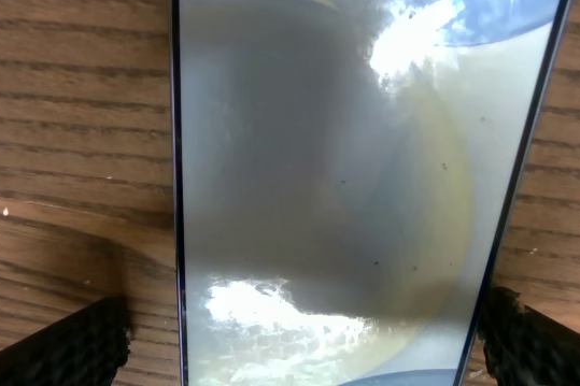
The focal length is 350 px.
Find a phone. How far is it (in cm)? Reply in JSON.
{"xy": [356, 104], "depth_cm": 7.3}
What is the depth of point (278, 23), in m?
0.069
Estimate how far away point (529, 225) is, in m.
0.089
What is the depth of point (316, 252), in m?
0.083
